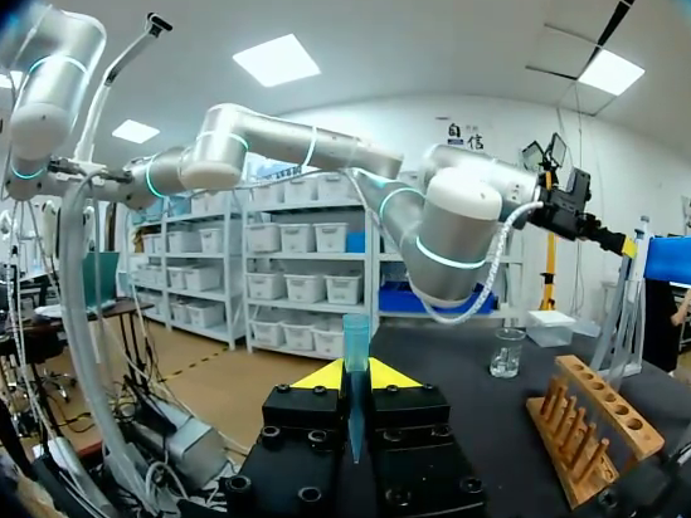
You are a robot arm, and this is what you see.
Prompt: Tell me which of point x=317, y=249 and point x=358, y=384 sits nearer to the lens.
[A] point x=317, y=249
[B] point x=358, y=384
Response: B

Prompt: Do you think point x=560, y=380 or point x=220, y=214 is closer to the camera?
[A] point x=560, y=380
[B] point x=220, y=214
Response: A

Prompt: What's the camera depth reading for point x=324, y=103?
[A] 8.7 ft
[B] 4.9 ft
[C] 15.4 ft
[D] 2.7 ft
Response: A

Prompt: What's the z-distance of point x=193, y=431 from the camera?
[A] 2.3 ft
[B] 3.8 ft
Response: A

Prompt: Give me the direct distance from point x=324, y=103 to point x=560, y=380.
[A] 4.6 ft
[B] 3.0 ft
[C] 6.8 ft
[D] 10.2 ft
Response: D

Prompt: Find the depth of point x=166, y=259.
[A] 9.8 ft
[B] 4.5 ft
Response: A

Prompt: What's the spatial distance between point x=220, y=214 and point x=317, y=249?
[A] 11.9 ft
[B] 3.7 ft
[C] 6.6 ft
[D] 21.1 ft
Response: B

